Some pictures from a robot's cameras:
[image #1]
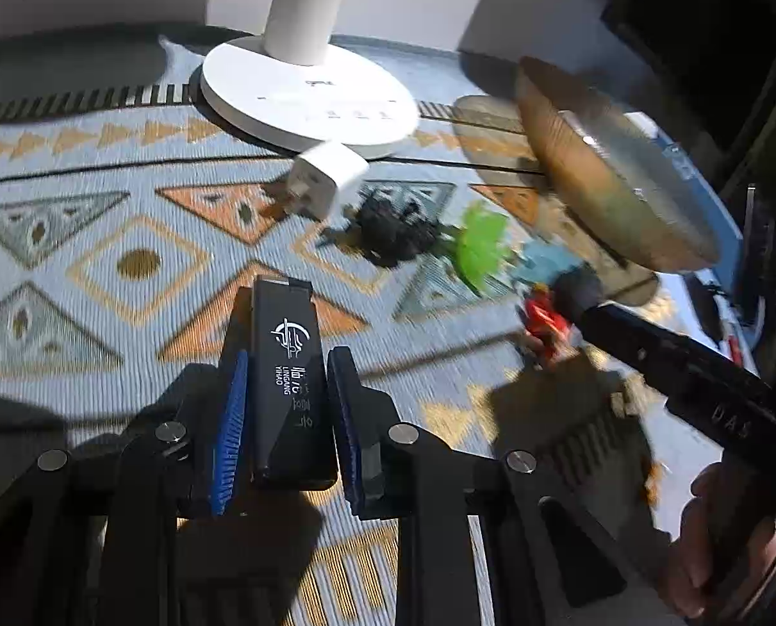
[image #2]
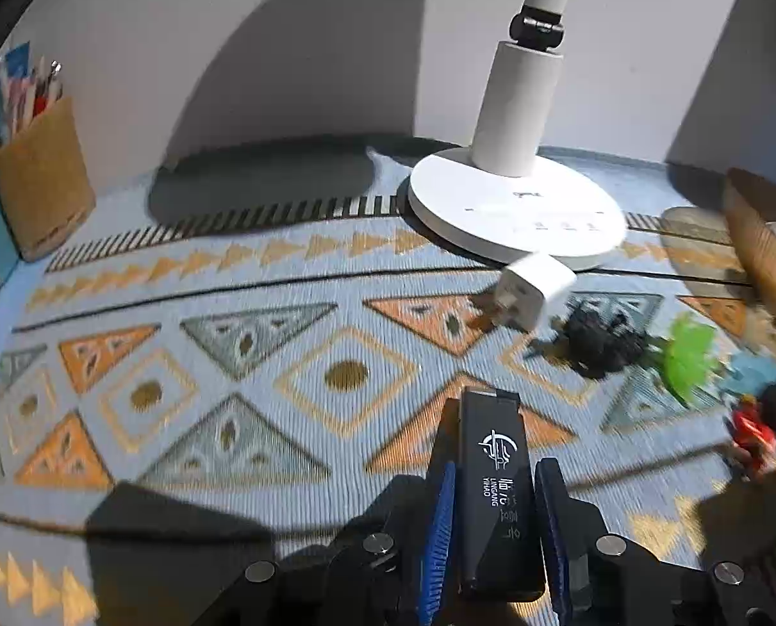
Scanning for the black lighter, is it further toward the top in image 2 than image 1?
No

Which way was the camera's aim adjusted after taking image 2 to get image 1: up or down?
Down

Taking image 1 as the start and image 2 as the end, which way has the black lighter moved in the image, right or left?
Right

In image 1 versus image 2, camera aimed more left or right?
Right

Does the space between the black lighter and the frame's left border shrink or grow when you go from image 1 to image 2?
Grow

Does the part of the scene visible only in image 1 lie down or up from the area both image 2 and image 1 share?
Down

